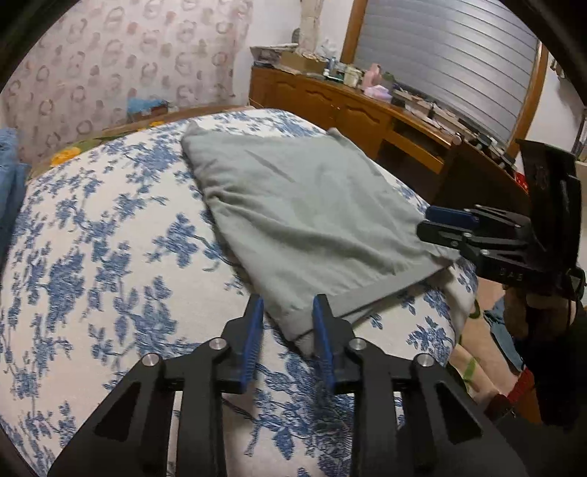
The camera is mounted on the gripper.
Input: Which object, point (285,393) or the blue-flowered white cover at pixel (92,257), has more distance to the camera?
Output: blue-flowered white cover at pixel (92,257)
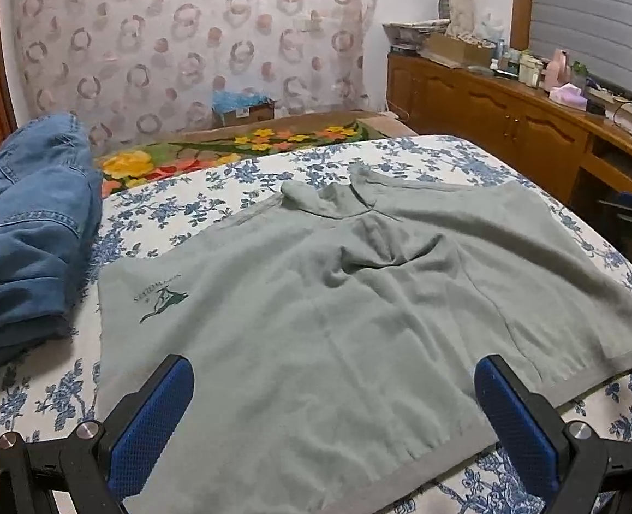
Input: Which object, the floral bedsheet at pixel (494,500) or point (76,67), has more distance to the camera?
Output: point (76,67)
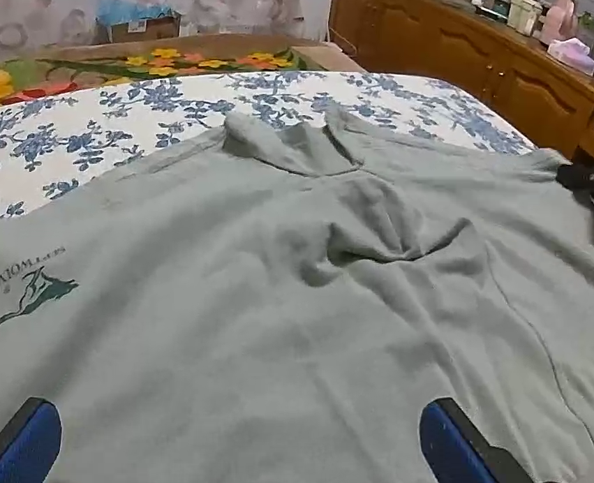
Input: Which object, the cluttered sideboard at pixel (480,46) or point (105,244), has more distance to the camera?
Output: cluttered sideboard at pixel (480,46)
